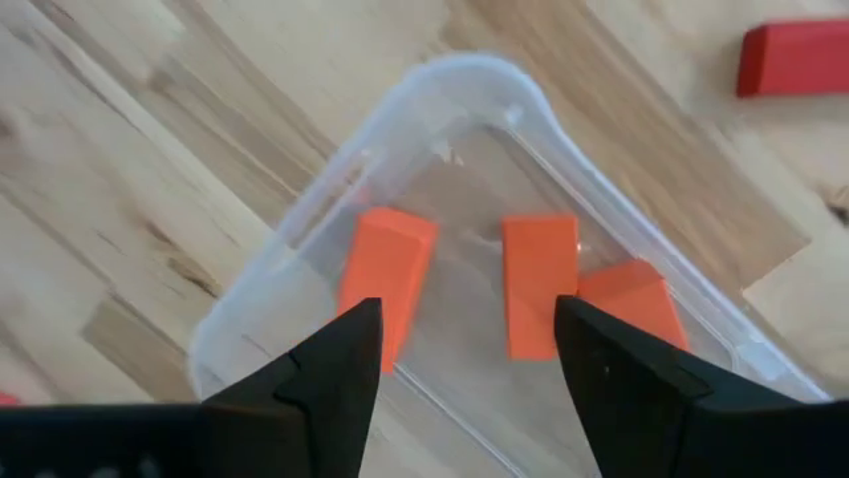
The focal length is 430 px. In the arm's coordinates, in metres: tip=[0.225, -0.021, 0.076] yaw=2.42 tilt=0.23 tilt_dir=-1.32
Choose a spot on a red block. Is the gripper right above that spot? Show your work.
Red block: pixel (796, 56)
Where the gripper would land: (495, 236)
Gap right in the picture: about 0.104 m
Gap up in the picture: about 0.071 m
Picture right, in the arm's axes = (cos(yaw), sin(yaw)) = (cos(2.42), sin(2.42)) = (-0.751, 0.661)
Picture up, in the arm's axes = (-sin(yaw), cos(yaw)) = (-0.661, -0.751)
Move = gap right * picture right + gap up * picture up = 0.104 * (-0.751, 0.661) + 0.071 * (-0.661, -0.751) = (-0.125, 0.015) m
New position = tip + move = (0.225, -0.021) + (-0.125, 0.015) = (0.100, -0.006) m
Length of the move = sqrt((-0.125)^2 + 0.015^2) = 0.126 m
Lined up (within 0.02 m)? 0.126 >= 0.02, so no
